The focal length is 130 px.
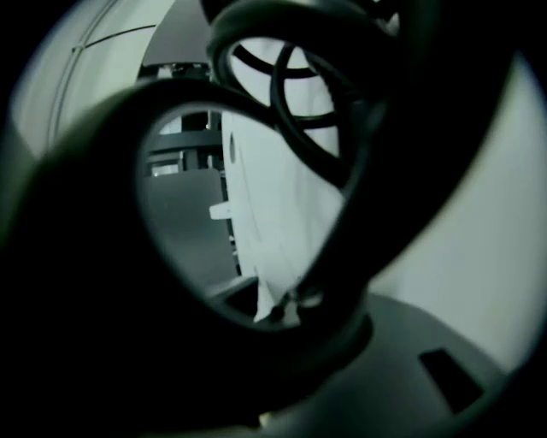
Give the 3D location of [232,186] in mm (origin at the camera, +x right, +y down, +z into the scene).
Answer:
(-106, -72, 290)

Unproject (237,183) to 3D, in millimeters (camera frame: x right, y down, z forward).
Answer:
(-79, -66, 246)

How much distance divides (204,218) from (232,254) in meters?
0.142

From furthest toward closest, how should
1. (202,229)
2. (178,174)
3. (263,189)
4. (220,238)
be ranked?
1. (220,238)
2. (202,229)
3. (178,174)
4. (263,189)

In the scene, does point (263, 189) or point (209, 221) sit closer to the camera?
point (263, 189)

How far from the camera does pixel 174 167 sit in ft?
1.719

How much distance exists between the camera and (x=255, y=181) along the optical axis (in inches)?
6.45

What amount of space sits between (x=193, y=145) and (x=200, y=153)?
0.244 ft

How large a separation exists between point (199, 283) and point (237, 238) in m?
0.197

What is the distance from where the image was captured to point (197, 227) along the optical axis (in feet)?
1.029

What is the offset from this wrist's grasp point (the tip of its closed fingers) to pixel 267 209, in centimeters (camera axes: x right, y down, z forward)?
(-0.4, -6.2, 4.4)

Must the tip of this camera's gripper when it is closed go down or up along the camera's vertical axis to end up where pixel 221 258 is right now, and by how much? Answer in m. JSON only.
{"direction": "down", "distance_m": 0.077}

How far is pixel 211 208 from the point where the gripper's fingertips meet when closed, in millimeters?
283

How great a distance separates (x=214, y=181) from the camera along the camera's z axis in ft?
1.025

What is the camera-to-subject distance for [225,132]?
27.5 cm

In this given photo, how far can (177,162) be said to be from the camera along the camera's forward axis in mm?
515

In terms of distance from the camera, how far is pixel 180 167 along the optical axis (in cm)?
52.1

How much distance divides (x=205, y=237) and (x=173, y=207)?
0.381 feet

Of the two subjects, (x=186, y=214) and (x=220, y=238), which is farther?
(x=220, y=238)

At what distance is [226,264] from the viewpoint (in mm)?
382

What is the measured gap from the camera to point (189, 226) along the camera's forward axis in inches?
11.83

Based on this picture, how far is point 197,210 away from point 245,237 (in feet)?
0.516

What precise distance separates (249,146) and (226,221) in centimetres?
24.9

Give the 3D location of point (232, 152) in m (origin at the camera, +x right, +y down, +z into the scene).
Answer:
(-0.094, -0.134, 0.244)

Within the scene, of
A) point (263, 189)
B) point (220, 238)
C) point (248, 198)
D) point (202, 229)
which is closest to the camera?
point (263, 189)

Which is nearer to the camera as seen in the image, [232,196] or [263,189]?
[263,189]
